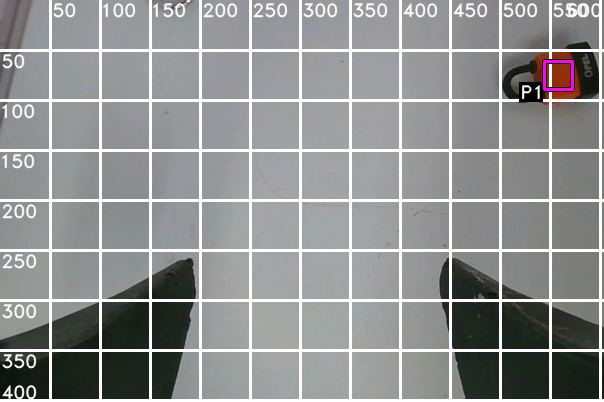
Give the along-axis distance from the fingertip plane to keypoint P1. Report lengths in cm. 22.6
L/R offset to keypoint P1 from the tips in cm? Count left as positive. -19.7
